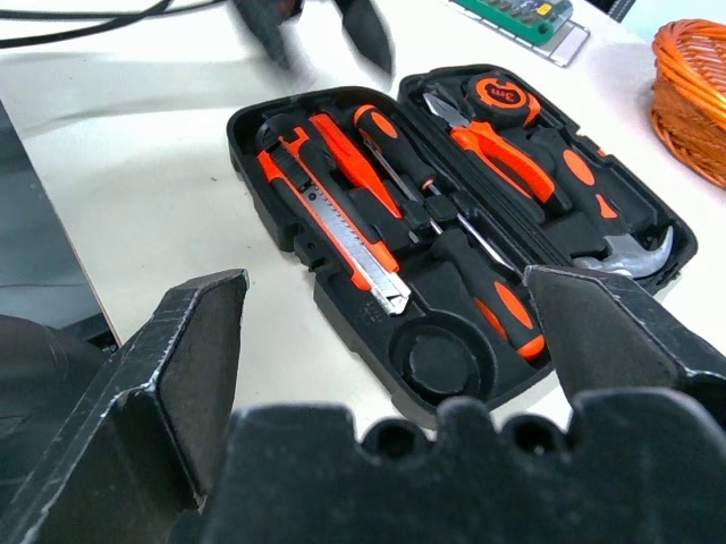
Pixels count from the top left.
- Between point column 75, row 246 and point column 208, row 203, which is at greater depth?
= point column 208, row 203
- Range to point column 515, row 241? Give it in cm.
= 30.2
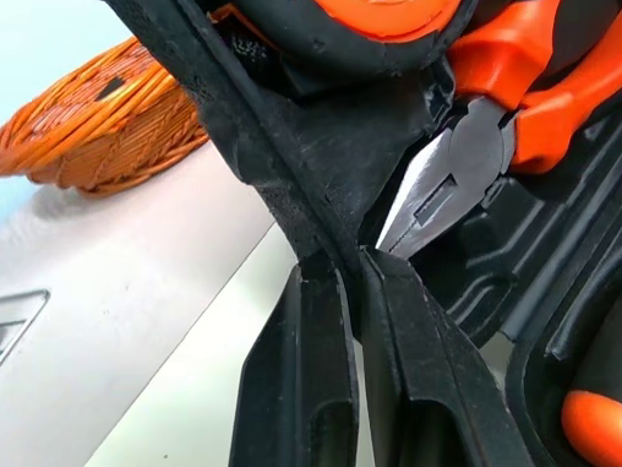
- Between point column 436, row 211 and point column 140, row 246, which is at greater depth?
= point column 140, row 246
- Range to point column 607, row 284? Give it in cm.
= 11.6
